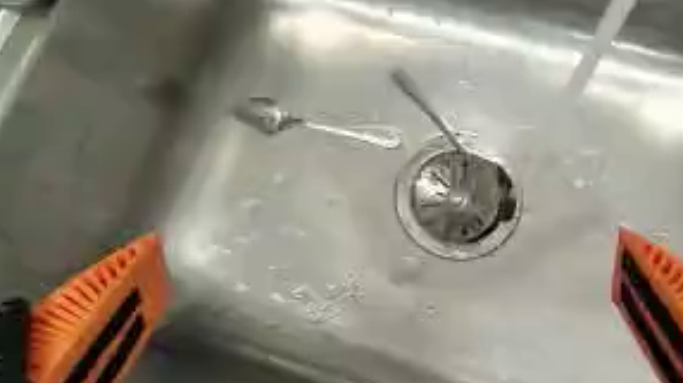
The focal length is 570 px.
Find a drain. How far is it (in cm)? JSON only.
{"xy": [455, 198], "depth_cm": 51.4}
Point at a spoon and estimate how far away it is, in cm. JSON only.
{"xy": [260, 115], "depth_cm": 53.3}
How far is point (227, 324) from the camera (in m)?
0.477
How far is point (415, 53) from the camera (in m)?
0.550
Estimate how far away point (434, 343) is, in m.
0.474
